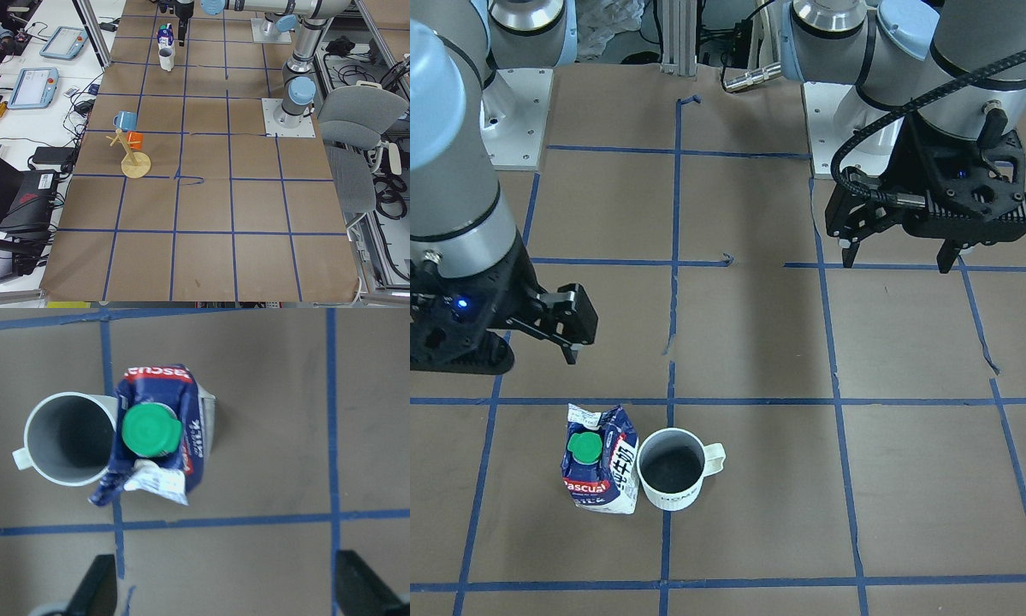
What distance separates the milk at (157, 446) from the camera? 0.203 metres
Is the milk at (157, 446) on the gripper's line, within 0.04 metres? no
